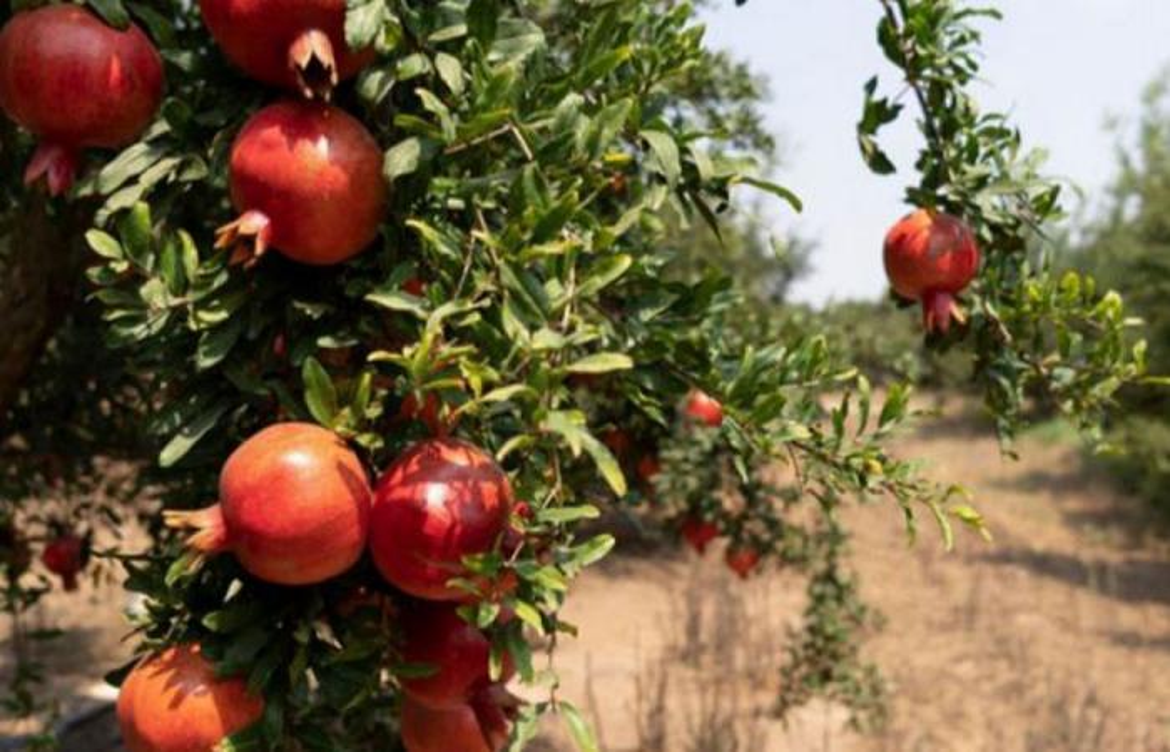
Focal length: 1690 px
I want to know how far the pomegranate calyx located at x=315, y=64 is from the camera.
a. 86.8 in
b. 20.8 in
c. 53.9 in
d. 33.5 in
d. 33.5 in
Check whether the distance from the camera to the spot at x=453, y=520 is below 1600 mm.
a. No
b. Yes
b. Yes
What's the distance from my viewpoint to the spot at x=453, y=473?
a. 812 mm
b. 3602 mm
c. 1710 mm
a. 812 mm
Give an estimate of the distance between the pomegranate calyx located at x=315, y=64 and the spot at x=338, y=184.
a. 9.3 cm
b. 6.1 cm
b. 6.1 cm
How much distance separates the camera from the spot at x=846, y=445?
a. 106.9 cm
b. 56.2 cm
a. 106.9 cm
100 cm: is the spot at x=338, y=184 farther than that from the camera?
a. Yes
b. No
b. No
